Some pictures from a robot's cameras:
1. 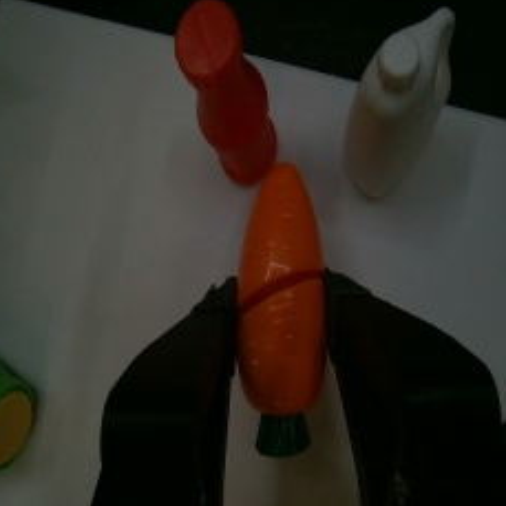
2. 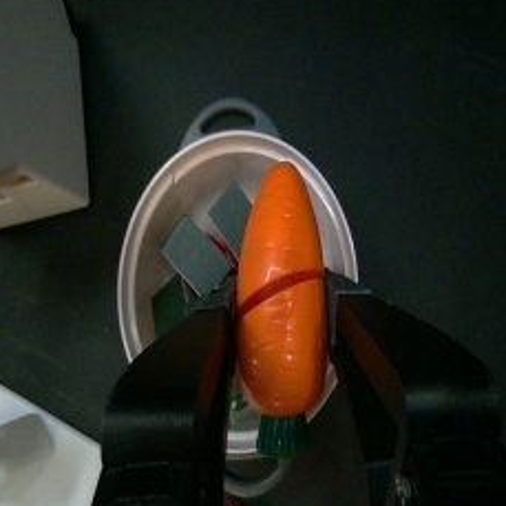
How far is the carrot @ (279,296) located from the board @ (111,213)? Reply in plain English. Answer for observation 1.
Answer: It's about 12.0 cm.
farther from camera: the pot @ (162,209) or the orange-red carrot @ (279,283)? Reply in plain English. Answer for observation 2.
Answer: The farther one is the pot.
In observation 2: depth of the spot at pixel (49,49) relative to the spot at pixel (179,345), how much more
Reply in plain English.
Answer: It's 10.3 cm deeper.
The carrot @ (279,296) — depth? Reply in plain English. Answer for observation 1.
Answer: Roughly 11.4 cm from the viewpoint.
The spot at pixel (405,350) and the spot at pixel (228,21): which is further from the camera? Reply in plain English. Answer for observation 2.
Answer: The spot at pixel (228,21) is the more distant one.
